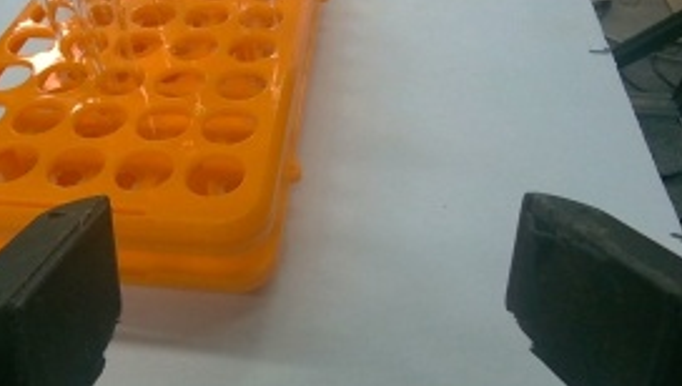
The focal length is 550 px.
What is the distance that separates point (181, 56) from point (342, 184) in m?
0.08

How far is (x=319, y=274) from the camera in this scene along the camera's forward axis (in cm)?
19.9

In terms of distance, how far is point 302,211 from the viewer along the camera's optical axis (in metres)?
0.22

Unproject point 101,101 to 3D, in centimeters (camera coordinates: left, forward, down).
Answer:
(8.3, 18.3, -3.2)

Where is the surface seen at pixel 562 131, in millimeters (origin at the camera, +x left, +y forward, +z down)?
(-98, 259, -27)

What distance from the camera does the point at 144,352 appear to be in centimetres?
17.3

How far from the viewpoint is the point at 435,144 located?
0.823ft

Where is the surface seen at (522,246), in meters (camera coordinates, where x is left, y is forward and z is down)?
(-0.031, 0.099, 0.010)

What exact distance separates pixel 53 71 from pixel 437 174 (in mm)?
158

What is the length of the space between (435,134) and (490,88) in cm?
4.5

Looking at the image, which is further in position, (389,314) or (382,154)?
(382,154)

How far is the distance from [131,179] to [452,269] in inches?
4.61

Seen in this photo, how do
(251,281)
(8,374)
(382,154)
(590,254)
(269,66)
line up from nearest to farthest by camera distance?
1. (8,374)
2. (590,254)
3. (251,281)
4. (269,66)
5. (382,154)

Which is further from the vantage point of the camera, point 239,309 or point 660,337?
point 239,309

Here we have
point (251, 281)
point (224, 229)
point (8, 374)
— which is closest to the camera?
point (8, 374)

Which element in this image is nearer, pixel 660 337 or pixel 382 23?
pixel 660 337

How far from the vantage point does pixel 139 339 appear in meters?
0.18

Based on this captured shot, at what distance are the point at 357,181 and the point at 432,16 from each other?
0.455ft

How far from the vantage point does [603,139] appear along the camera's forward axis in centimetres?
25.6

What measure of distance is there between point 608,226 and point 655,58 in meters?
1.68

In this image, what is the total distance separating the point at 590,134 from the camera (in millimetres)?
258

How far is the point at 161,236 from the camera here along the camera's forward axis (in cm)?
15.2

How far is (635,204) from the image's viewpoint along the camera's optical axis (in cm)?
22.9
